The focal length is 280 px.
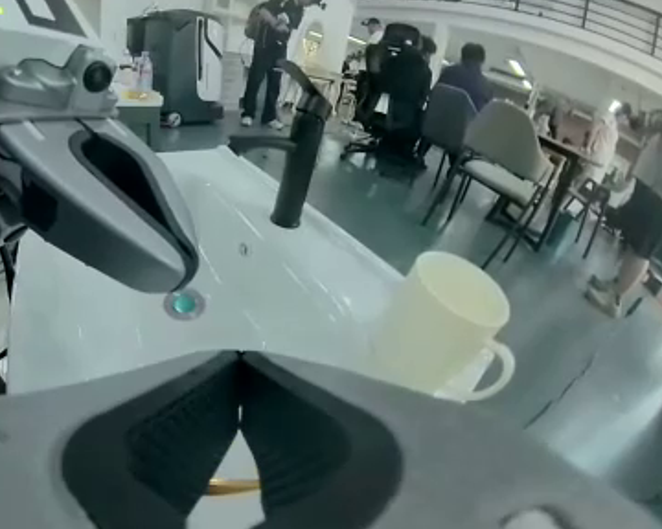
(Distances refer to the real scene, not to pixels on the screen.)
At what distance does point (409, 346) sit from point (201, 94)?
8.660 ft

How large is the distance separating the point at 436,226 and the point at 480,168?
448 mm

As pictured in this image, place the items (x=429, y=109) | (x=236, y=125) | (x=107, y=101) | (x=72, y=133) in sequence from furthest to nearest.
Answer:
(x=236, y=125)
(x=429, y=109)
(x=107, y=101)
(x=72, y=133)

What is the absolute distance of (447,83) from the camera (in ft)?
5.829

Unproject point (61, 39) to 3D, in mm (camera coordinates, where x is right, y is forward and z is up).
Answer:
(-120, 59, 104)

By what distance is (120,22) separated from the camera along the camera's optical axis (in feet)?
4.500

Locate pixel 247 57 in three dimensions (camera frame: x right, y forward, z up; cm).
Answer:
(-89.0, 265.9, 252.8)

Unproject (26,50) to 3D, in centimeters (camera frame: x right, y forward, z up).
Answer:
(-12.5, 4.6, 8.9)

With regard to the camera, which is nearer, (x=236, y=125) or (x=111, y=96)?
(x=111, y=96)

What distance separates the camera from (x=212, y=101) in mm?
2109

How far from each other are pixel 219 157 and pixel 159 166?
0.438 m

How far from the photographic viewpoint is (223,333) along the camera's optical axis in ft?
1.110

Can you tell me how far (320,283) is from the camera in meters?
0.330

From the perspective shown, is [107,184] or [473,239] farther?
[473,239]

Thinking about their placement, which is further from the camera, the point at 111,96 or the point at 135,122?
the point at 135,122

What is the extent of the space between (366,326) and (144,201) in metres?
0.238

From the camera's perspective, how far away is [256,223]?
0.380 metres

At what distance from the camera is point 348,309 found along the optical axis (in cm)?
30.7

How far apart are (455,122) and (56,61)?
84.25 inches

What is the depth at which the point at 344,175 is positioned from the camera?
2043mm

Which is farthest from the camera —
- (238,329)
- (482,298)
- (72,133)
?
(238,329)

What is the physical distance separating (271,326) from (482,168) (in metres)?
1.605

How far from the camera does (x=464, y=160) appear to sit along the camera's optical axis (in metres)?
1.572
